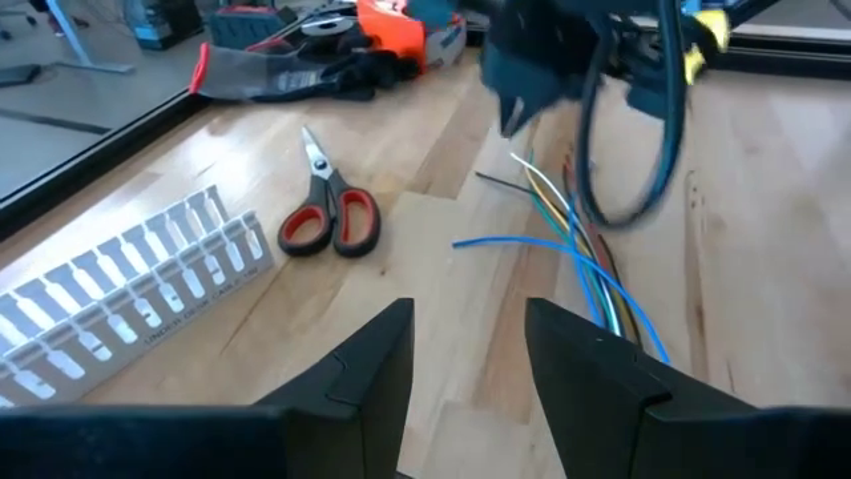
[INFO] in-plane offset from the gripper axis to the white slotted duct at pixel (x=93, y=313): left by 18.4 centimetres, then down by 5.4 centimetres
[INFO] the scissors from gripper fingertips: 27.8 centimetres
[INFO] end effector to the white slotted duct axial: 9.8 centimetres
